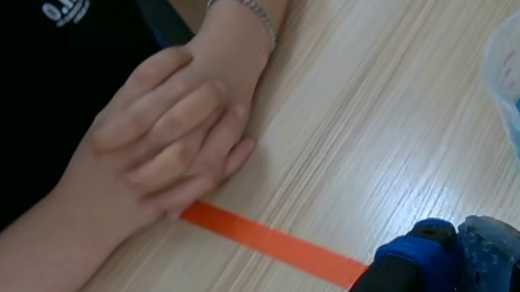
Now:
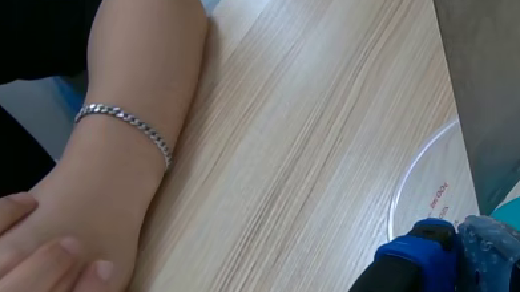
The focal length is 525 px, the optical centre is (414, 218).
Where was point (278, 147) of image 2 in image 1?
[365, 42]
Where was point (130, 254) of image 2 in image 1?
[249, 108]
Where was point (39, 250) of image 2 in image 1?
[200, 86]
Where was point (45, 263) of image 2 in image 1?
[205, 96]
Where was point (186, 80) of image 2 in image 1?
out of view
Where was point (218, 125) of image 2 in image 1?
[313, 23]
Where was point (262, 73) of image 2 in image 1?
out of view
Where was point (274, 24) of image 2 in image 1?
out of view
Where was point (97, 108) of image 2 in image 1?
out of view
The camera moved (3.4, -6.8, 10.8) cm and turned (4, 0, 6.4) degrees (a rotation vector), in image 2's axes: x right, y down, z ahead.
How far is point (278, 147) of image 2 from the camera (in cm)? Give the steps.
In image 1: (365, 42)
Lens distortion: small
With the camera's turn undone = (365, 42) rotated by (-4, 0, -6.4) degrees = (349, 88)
Shift in x = 349 - 278 = 71 px
Pixels from centre = 349 - 414 = -65 px
Depth = (focal length × move right - pixels from centre × move ahead) / shift = (525 × 3.4 - (-65) × 10.8) / 71 = (1785 - (-702)) / 71 = 2487 / 71 = 35.0 cm
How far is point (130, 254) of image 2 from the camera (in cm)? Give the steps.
In image 1: (249, 108)
Lens distortion: small
With the camera's turn undone = (249, 108) rotated by (-4, 0, -6.4) degrees = (242, 164)
Shift in x = 242 - 130 = 112 px
Pixels from centre = 242 - 414 = -172 px
Depth = (focal length × move right - pixels from centre × move ahead) / shift = (525 × 3.4 - (-172) × 10.8) / 112 = (1785 - (-1857.6)) / 112 = 3642.6 / 112 = 32.5 cm
